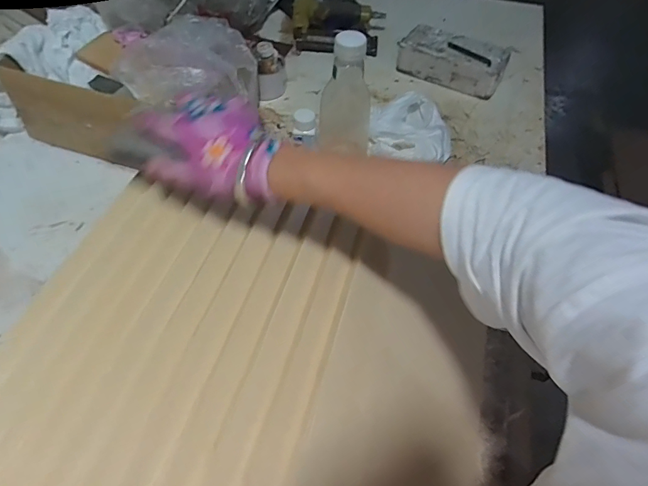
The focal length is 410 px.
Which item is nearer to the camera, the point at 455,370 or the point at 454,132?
the point at 455,370

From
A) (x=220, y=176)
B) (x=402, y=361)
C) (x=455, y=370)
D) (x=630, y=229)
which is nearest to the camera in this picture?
(x=630, y=229)

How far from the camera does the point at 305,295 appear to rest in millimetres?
401

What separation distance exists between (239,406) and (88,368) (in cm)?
13.6

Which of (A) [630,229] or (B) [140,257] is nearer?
(A) [630,229]

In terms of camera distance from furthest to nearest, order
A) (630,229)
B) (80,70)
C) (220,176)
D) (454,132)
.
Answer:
(454,132), (80,70), (220,176), (630,229)

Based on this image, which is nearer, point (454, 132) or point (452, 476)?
point (452, 476)

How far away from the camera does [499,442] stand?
1.437ft

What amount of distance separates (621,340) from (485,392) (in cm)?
29.8

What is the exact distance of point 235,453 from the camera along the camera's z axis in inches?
12.61

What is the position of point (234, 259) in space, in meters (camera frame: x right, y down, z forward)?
(-0.091, 0.017, 0.415)

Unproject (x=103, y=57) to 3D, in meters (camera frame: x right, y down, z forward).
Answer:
(-0.361, -0.304, 0.673)

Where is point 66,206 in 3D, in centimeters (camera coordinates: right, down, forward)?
(-37.7, -5.3, 60.0)

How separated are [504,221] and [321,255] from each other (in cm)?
20.7

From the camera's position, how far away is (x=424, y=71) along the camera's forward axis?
33.69 inches

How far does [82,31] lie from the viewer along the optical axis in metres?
0.705

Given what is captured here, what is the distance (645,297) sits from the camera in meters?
0.188

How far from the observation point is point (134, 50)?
0.604 m

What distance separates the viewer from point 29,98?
0.626 m

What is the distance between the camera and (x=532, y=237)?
24.6cm

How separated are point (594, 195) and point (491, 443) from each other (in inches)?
11.89

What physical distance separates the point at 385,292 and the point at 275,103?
20.67 inches

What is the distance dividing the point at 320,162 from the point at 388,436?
0.813 ft
